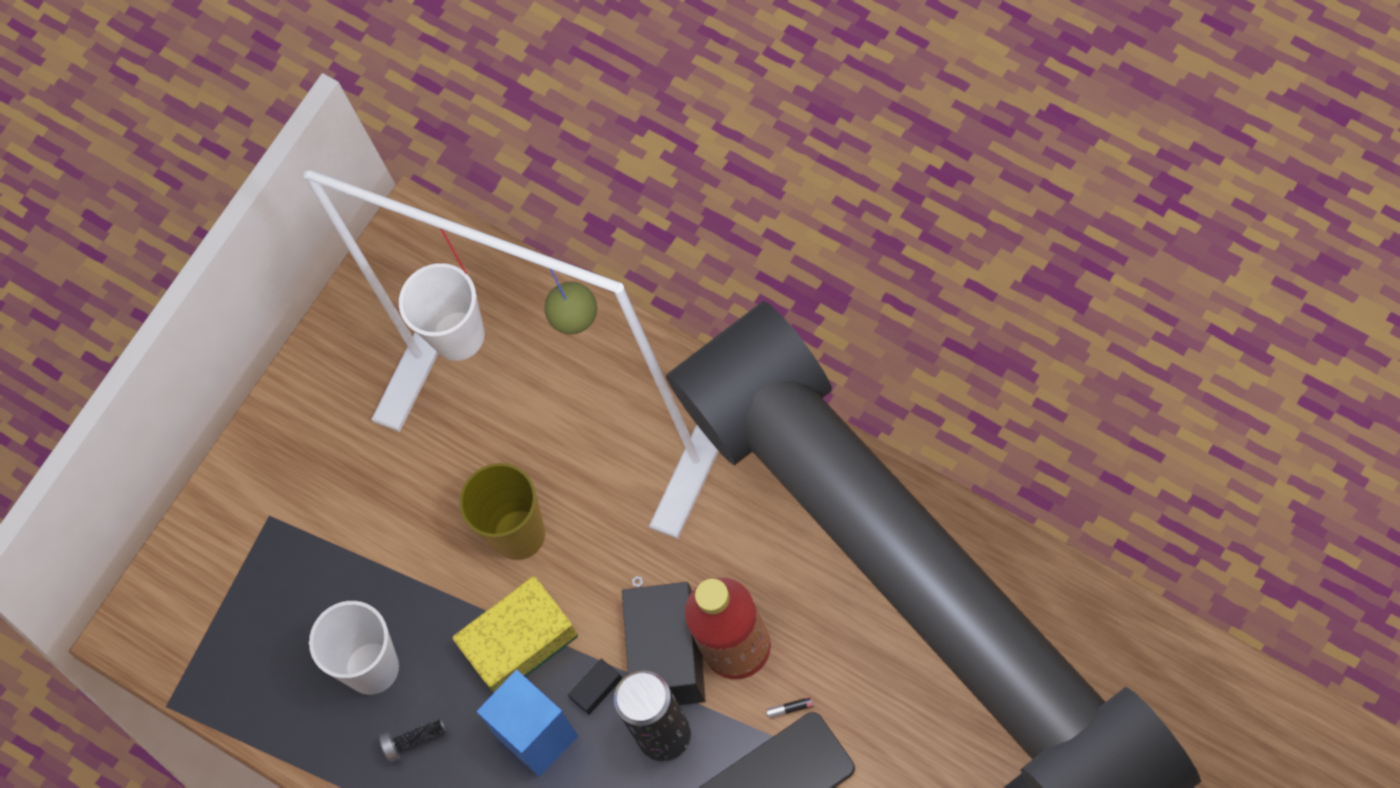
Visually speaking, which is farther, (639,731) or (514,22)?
(514,22)

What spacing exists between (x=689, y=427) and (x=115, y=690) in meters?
0.721

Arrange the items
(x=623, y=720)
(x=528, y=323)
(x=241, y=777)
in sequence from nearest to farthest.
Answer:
(x=623, y=720) → (x=528, y=323) → (x=241, y=777)

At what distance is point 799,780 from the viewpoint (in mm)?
3481

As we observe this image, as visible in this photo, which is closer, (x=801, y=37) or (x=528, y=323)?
(x=528, y=323)

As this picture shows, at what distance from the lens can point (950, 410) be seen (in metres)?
4.553

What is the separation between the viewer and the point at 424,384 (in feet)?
12.138

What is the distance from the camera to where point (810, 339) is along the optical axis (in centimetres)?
461.6

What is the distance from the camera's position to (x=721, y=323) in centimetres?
464.3

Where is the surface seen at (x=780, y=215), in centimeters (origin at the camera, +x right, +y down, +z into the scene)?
(10.3, -22.9, 468.5)

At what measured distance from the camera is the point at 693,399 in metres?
3.148

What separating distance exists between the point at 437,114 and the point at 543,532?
1.325 m

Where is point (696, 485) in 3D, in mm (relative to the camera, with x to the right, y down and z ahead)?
(-3, 90, 3602)

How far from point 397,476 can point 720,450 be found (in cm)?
56.0

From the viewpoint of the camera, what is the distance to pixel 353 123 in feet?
12.245

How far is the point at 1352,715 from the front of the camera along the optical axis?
11.253 feet

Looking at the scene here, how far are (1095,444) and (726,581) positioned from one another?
3.833 feet
